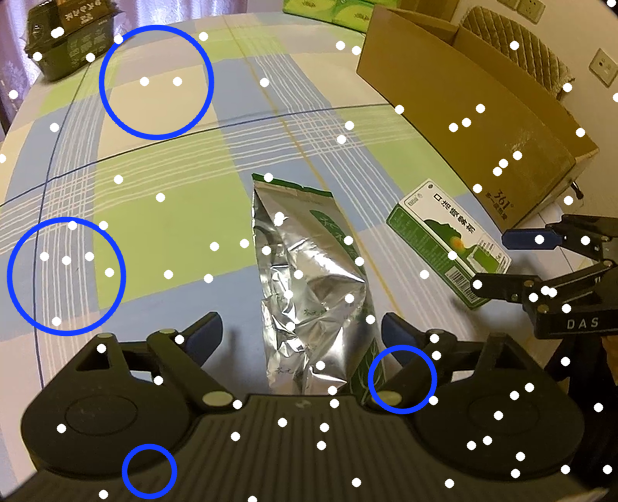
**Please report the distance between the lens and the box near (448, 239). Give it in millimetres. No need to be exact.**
215 millimeters

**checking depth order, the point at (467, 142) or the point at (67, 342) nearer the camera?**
The point at (67, 342)

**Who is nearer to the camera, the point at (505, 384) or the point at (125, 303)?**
The point at (505, 384)

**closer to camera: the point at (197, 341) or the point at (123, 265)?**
The point at (197, 341)

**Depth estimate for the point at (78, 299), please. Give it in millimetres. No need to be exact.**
175 millimeters

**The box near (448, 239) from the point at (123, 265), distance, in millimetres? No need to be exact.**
262 millimeters

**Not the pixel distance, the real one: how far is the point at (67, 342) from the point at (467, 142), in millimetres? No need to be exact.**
429 millimeters

